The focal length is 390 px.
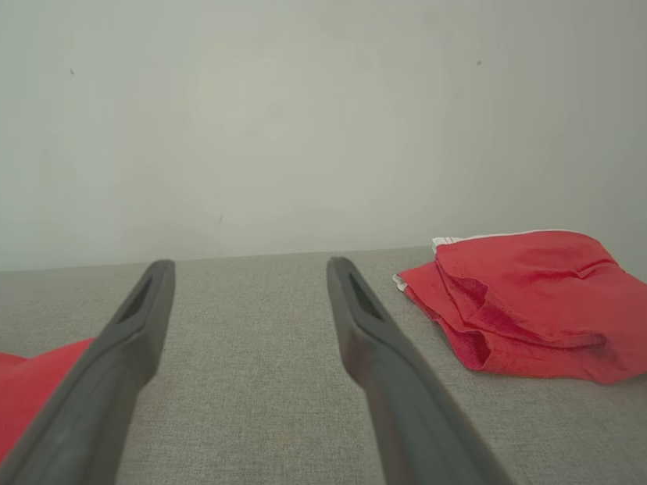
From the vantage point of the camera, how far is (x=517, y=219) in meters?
0.663

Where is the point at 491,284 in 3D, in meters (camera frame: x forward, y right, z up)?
(0.318, 0.130, -0.034)

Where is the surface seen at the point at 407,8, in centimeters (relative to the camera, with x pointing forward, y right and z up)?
(54.4, 11.1, 31.6)

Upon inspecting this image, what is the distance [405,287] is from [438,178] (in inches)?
12.11

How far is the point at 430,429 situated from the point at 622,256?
78.9 centimetres

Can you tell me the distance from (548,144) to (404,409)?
66.2cm

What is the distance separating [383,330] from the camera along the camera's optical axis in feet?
0.281

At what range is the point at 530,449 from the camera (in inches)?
9.07

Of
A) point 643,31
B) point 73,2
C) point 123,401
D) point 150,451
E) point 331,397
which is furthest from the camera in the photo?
point 643,31

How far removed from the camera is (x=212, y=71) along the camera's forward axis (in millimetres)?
546

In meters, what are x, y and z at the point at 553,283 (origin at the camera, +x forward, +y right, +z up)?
(0.334, 0.184, -0.034)

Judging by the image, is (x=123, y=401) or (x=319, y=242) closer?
(x=123, y=401)

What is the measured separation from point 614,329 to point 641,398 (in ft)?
0.153

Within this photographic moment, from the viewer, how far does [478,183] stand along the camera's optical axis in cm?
63.7

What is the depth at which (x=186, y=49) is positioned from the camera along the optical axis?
0.532 metres

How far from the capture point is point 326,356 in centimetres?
29.4

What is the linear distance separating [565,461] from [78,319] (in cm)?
39.2

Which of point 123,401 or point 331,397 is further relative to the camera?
point 331,397

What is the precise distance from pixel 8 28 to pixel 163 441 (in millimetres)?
635

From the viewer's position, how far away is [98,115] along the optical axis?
551 mm

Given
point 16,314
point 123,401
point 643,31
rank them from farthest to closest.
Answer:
point 643,31, point 16,314, point 123,401

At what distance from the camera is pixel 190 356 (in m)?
0.290

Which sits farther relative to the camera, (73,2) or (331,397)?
(73,2)
